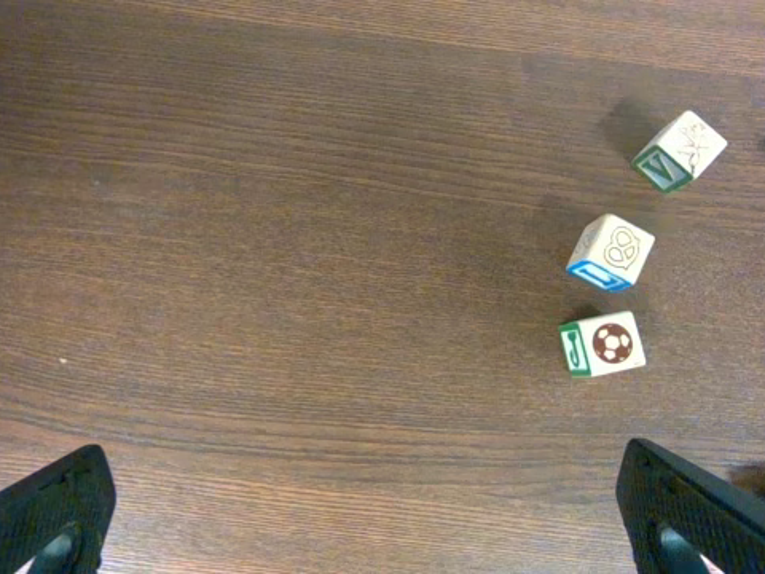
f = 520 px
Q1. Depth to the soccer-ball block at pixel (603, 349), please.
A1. 27.3 centimeters

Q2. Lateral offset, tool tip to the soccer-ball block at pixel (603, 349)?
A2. 12.4 centimeters right

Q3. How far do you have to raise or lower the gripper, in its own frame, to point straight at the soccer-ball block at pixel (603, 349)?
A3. 7.7 centimeters down

